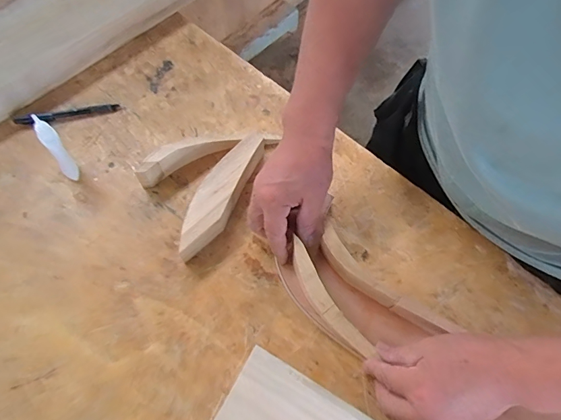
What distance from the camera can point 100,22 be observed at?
591mm

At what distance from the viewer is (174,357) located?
0.439 metres

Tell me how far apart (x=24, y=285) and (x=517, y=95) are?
1.706 ft

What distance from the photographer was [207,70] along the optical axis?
0.620 meters

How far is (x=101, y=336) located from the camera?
0.445m

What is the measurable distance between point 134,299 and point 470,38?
0.421 metres

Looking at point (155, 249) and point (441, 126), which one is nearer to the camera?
point (441, 126)

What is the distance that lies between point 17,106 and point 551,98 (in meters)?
0.639

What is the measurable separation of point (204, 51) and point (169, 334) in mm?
437

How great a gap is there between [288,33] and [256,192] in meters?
1.594

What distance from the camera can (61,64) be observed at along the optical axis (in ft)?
1.890

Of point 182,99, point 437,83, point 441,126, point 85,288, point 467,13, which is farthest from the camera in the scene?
point 182,99

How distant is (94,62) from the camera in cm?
61.6

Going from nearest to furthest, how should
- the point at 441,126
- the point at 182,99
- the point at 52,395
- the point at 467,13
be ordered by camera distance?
the point at 467,13
the point at 441,126
the point at 52,395
the point at 182,99

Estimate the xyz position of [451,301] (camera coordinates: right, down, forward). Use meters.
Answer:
(0.206, 0.111, 0.477)

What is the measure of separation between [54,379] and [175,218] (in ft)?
0.719

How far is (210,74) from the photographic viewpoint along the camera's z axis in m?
0.616

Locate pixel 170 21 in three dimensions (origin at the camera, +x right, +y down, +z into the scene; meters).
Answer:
(-0.186, -0.319, 0.668)

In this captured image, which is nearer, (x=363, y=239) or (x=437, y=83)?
(x=437, y=83)

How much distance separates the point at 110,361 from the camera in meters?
0.435

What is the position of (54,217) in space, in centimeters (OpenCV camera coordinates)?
(-28.6, 0.9, 49.9)

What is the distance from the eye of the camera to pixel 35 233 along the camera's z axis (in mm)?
491

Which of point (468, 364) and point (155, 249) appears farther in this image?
point (155, 249)
